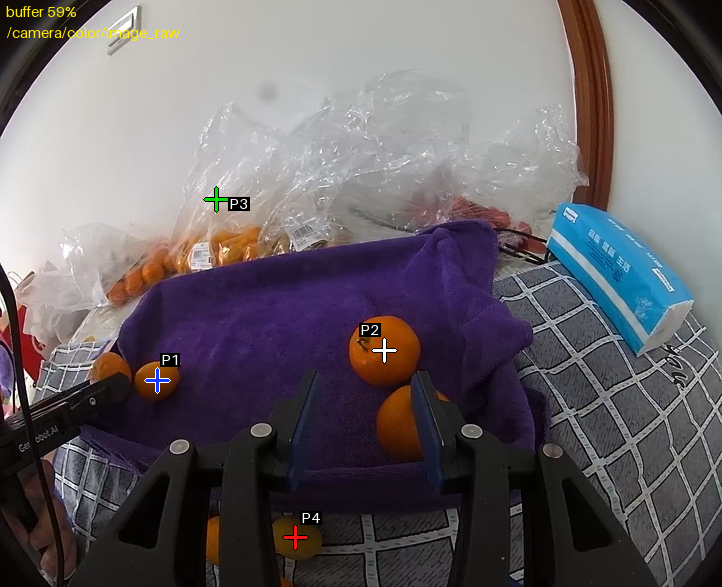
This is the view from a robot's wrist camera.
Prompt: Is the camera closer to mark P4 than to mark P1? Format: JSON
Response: {"answer": true}

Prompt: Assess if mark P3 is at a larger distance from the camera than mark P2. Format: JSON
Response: {"answer": true}

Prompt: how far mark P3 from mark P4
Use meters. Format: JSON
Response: {"answer_m": 0.372}

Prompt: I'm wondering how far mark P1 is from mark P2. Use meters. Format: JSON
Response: {"answer_m": 0.172}

